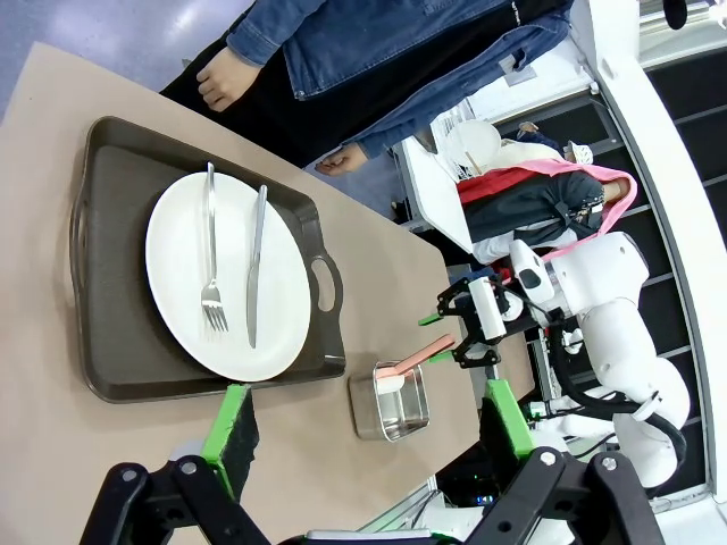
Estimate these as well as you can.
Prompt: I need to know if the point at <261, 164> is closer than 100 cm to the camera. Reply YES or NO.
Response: YES

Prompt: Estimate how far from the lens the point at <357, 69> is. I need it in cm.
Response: around 60.3 cm

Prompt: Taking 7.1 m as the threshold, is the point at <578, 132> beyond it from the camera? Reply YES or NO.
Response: NO

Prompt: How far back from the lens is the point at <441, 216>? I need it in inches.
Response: around 57.1 in

